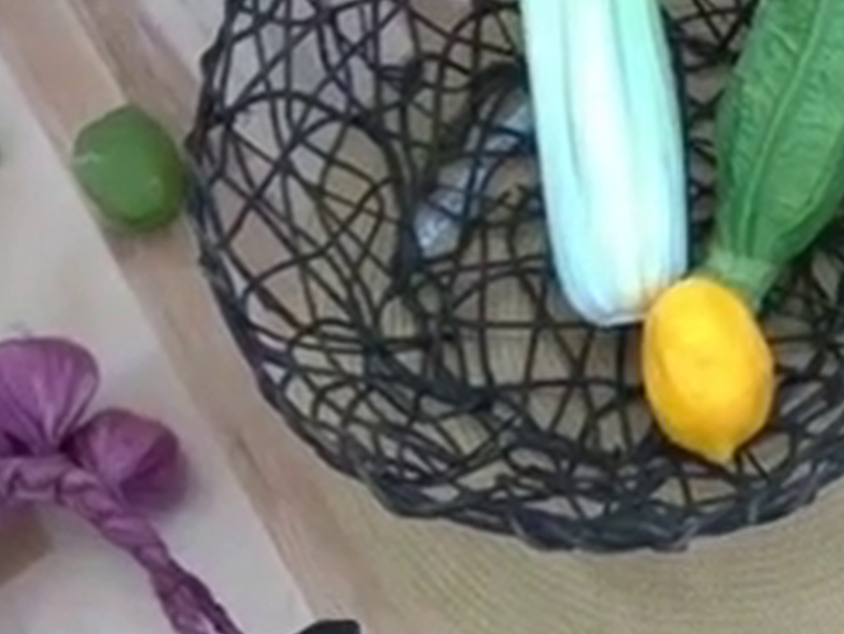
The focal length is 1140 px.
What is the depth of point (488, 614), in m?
0.480
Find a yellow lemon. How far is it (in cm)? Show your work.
Location: (705, 359)
Edge pixels: (707, 278), (707, 457)
Span in pixels = 457 - 278 = 179 px
Physical span ~ 6.8 cm
Distance = focal length * physical span / span in pixels = 1140 * 6.8 / 179 = 43.3 cm
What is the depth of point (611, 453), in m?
0.483
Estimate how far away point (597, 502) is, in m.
0.453
